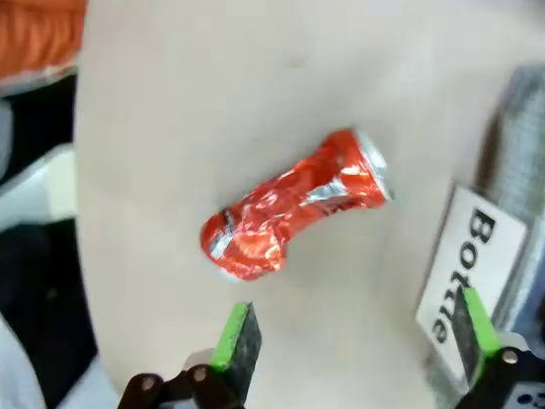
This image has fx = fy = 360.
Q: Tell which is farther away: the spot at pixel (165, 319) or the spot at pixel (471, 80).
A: the spot at pixel (165, 319)
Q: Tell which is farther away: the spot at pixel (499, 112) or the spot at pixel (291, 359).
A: the spot at pixel (291, 359)
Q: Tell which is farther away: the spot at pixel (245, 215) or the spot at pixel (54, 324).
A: the spot at pixel (54, 324)
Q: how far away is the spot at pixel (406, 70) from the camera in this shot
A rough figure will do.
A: around 21 centimetres
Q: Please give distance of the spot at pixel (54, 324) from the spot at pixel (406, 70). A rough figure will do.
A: around 48 centimetres
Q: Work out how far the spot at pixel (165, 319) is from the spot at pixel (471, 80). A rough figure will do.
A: around 33 centimetres
